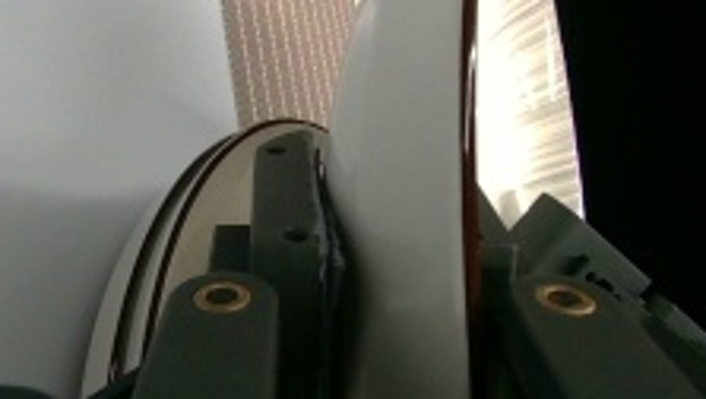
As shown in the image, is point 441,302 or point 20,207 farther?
point 20,207

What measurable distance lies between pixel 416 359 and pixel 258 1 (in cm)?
23.9

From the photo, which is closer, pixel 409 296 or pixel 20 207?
pixel 409 296

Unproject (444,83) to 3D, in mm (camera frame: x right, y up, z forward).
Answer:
(11, 14, 83)

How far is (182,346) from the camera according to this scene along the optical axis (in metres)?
0.065

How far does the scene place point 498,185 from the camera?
0.665 feet

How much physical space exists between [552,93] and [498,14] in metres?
0.033

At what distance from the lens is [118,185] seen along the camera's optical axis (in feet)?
0.617

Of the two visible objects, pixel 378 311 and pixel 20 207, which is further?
pixel 20 207

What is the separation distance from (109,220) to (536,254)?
0.400 feet

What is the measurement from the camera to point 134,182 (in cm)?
19.4

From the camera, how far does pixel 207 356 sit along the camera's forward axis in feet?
0.210

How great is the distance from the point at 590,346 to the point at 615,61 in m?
1.282

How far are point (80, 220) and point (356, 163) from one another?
0.353 feet

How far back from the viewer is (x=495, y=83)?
0.635 ft

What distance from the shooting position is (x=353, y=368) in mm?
86

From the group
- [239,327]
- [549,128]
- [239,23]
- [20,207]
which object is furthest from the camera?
[239,23]

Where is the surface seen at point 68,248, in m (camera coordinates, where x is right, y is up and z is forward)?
(-0.071, -0.012, 0.167)

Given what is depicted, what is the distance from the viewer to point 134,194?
0.193 meters

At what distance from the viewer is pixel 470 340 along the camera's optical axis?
7.7 cm

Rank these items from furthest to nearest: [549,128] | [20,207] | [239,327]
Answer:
[549,128]
[20,207]
[239,327]

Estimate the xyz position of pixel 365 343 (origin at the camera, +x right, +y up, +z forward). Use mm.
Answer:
(1, -17, 84)
